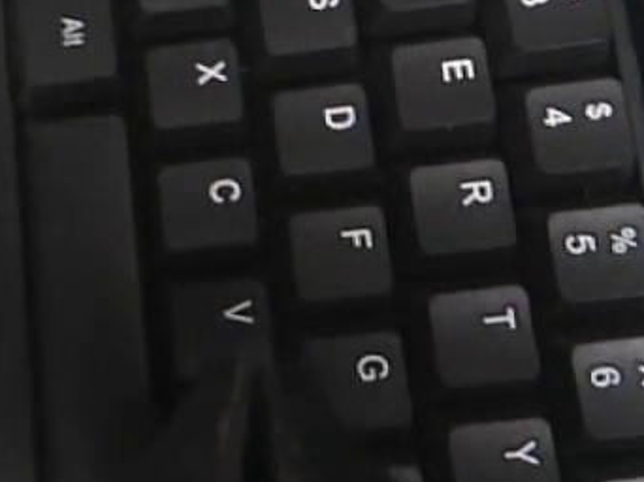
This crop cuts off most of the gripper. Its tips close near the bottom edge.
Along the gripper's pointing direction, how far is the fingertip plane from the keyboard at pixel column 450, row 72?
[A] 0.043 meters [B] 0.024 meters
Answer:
A
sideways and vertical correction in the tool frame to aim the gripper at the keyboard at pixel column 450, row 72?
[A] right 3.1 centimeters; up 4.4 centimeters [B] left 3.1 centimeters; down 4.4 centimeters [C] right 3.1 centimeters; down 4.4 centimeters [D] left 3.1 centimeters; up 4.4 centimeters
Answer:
A
